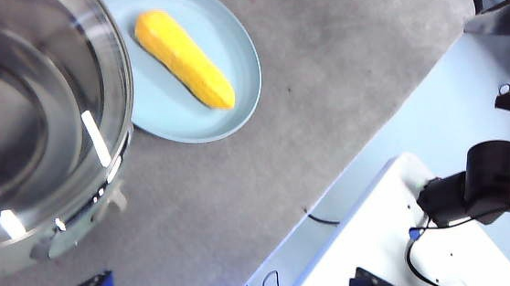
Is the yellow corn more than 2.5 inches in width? no
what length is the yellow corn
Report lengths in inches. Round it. 5
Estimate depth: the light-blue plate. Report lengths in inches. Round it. 19
